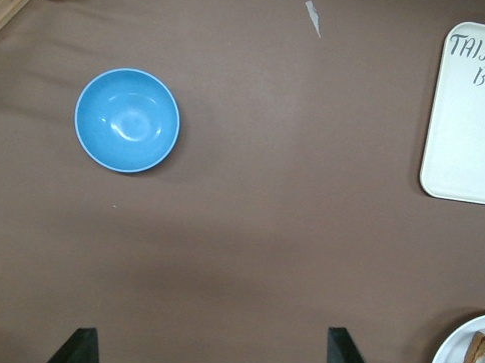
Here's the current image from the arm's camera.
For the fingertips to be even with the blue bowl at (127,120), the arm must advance 39 cm.
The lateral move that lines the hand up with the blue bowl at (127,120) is 14 cm to the left.
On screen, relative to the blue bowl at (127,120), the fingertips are lower.
